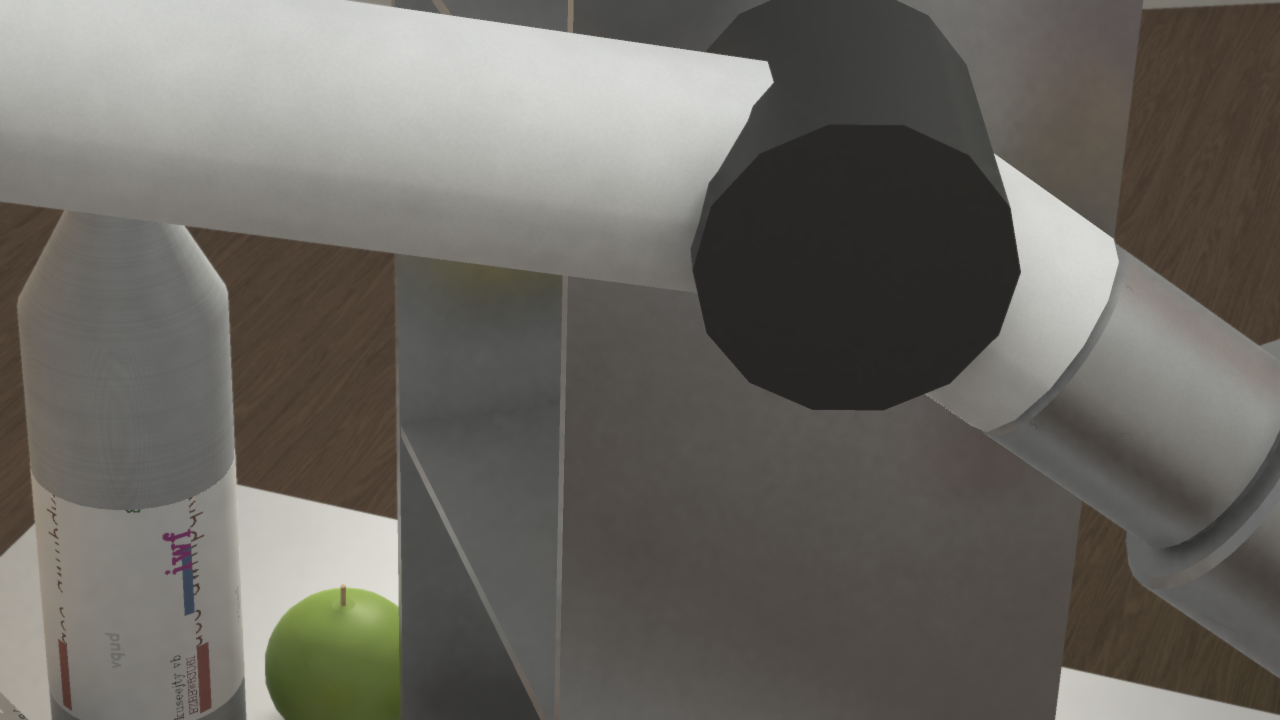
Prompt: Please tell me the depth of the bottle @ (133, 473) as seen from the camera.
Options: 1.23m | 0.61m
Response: 1.23m

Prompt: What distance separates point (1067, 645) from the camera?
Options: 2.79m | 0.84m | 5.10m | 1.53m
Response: 2.79m

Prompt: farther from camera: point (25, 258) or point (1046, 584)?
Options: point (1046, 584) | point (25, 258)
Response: point (25, 258)

